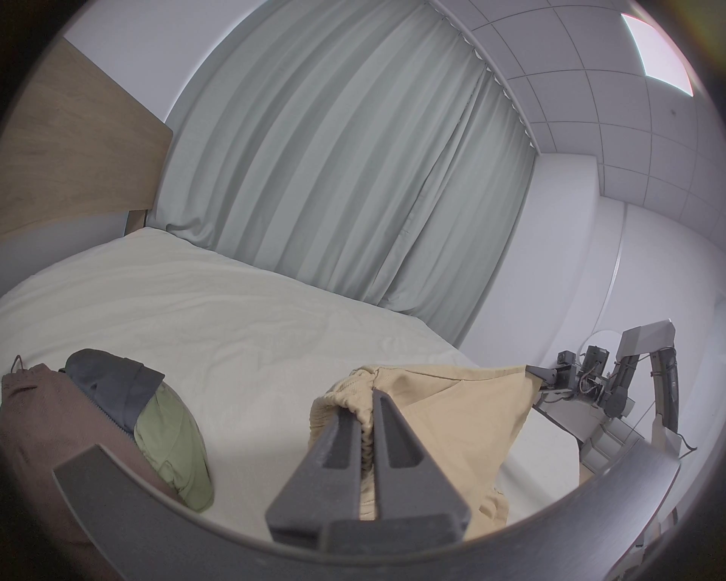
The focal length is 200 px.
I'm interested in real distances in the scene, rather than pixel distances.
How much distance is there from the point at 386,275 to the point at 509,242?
1.60 metres

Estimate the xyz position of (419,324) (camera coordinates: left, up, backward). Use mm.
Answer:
(-440, -257, -1472)

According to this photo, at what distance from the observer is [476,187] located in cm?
139.0

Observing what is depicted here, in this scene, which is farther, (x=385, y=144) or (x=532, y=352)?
(x=532, y=352)

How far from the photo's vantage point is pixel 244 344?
397mm

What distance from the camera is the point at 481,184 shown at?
4.593 feet

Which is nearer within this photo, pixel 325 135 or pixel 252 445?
pixel 252 445

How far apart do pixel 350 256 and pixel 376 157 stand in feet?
2.07

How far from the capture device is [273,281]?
88.3 centimetres

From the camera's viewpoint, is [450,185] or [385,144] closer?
[385,144]

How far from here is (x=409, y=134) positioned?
3.407 feet

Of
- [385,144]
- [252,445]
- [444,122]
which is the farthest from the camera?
[444,122]

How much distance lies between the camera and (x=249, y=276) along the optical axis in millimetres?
792

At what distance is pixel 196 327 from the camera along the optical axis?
0.35m

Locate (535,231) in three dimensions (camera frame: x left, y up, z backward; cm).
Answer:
(-189.4, 65.4, -165.5)

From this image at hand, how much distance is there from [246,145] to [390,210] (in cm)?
90.7

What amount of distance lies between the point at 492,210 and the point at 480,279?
0.69m

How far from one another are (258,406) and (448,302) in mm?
1767

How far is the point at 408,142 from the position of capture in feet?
3.52

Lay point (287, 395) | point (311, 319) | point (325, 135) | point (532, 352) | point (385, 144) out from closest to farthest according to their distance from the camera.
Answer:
1. point (287, 395)
2. point (311, 319)
3. point (325, 135)
4. point (385, 144)
5. point (532, 352)

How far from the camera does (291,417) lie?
0.29 metres

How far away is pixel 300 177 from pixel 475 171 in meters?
1.39

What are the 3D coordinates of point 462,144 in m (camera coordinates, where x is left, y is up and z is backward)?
(-0.753, 1.109, -1.171)
